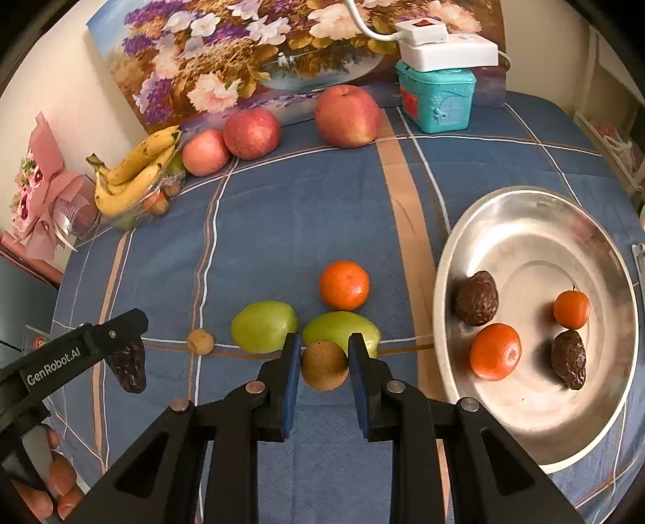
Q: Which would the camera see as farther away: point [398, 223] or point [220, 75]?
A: Point [220, 75]
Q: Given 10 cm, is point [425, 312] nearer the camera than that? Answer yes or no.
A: No
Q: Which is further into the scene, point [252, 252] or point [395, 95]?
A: Point [395, 95]
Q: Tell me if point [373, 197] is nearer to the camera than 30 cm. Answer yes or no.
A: Yes
